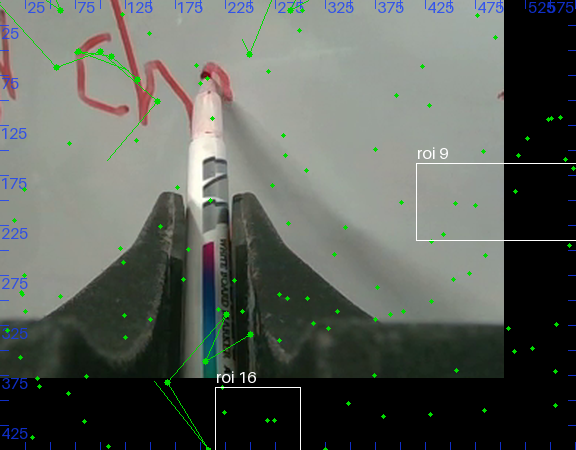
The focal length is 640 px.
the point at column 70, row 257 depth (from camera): 27.1 cm.
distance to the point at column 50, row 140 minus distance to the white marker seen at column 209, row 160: 7.9 cm.
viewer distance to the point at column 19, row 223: 27.7 cm.
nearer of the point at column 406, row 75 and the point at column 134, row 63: The point at column 406, row 75.
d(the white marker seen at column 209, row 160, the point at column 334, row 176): 4.4 cm.
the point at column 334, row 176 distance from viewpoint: 18.6 cm.
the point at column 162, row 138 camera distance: 21.0 cm.
